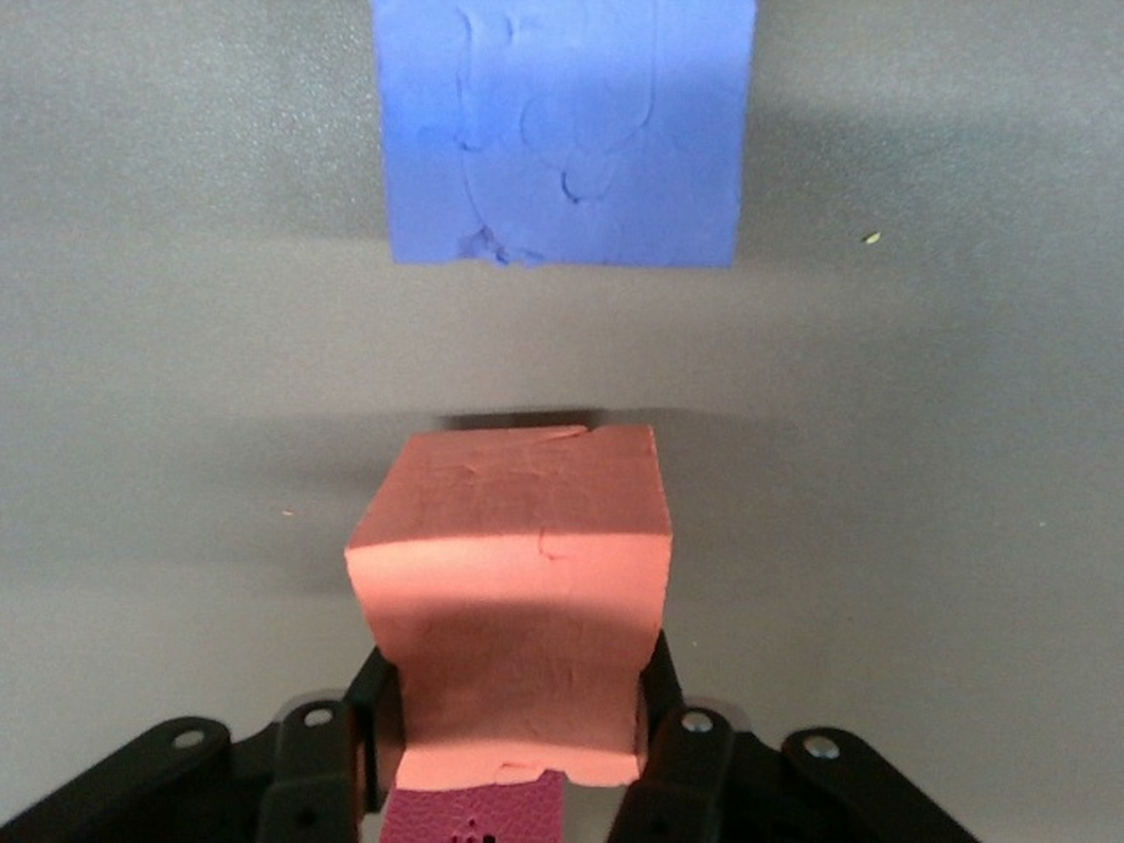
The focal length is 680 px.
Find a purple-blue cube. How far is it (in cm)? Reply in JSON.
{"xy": [568, 132], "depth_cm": 11.3}
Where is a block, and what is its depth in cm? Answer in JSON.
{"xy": [518, 564], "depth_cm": 13.1}
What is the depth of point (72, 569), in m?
0.212
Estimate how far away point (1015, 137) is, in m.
0.167
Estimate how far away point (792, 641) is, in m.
0.227
